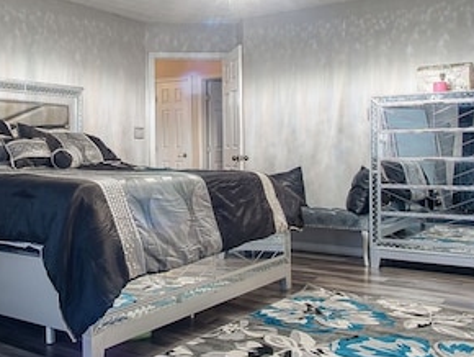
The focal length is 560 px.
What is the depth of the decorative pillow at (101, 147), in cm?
489.6
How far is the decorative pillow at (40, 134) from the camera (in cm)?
461.3
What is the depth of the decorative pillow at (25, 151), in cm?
420.3
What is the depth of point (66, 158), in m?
4.26
